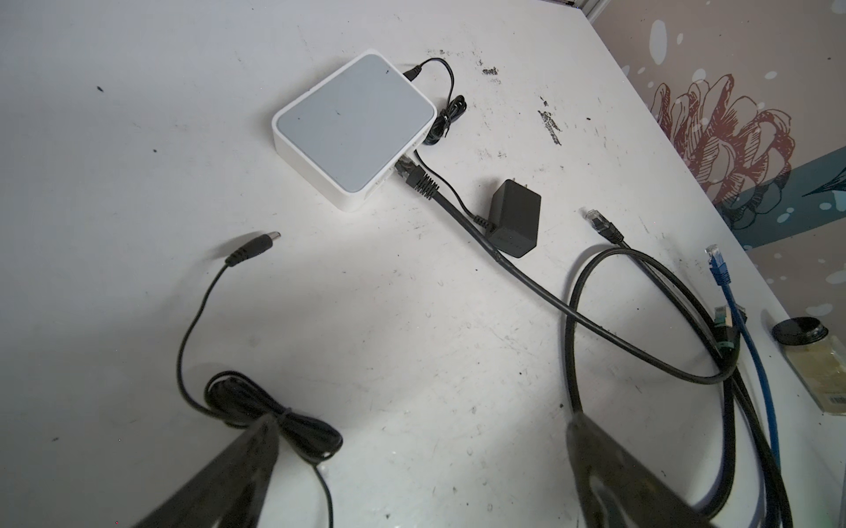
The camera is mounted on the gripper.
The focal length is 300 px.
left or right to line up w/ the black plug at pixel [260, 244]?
Left
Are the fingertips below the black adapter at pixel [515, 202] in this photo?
Yes
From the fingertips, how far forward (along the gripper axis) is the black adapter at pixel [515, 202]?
16.8 centimetres
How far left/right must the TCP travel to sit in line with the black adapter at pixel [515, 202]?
Right: 7.8 centimetres
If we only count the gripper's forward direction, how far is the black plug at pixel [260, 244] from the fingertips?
8.8 centimetres
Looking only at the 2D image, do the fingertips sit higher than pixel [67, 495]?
Yes
